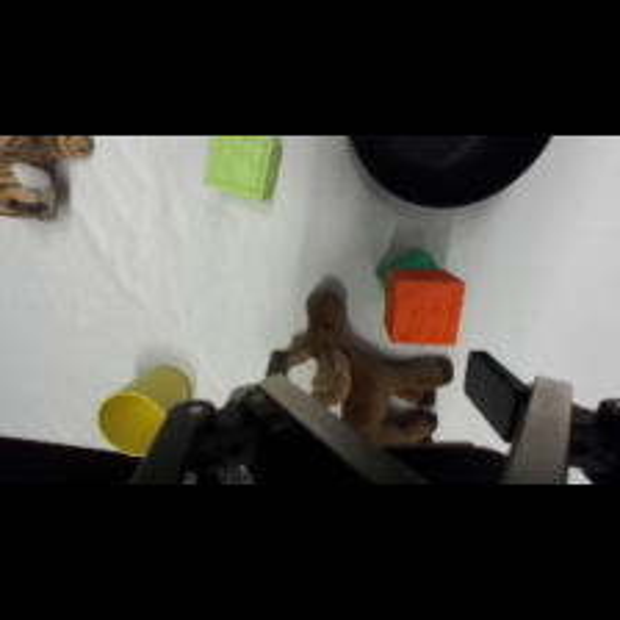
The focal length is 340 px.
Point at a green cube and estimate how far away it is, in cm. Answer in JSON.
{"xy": [247, 167], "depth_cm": 30.1}
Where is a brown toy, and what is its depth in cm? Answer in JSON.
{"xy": [352, 380], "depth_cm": 35.7}
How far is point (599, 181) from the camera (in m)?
0.333
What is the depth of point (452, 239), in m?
0.357
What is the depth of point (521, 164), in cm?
28.3
